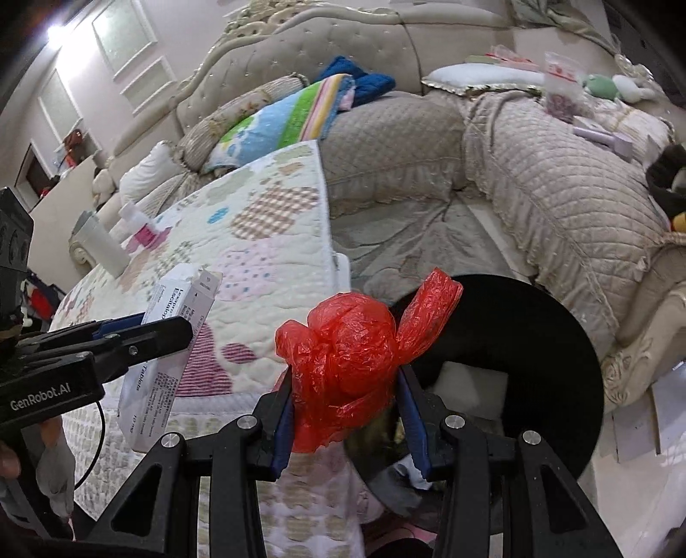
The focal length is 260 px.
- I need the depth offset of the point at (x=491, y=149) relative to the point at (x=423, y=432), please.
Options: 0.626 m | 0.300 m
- 0.626 m
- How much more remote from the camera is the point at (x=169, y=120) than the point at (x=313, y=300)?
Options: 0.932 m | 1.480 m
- 0.932 m
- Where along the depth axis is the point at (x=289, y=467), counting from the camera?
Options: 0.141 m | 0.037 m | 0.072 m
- 0.141 m
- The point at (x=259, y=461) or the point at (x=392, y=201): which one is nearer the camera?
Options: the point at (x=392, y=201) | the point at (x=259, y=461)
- the point at (x=259, y=461)
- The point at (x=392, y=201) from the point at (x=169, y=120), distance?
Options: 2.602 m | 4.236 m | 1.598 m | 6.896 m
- 1.598 m
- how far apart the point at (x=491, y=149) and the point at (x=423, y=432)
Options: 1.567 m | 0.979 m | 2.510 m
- 0.979 m
